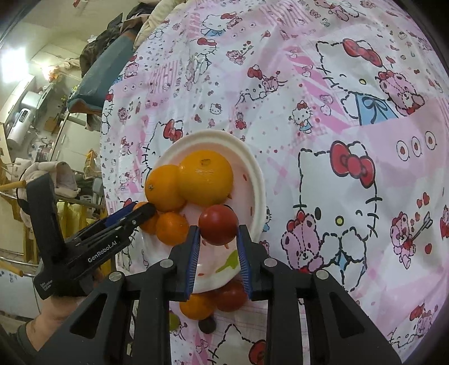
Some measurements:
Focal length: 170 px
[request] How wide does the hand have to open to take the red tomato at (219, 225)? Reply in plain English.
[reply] To fit around the red tomato at (219, 225), the fingers should spread 29 mm.
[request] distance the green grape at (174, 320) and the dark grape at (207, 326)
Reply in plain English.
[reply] A string stretched from the green grape at (174, 320) to the dark grape at (207, 326) would measure 61 mm.
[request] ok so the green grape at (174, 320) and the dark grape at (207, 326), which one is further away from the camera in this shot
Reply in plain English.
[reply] Between the green grape at (174, 320) and the dark grape at (207, 326), the one lying at greater depth is the green grape.
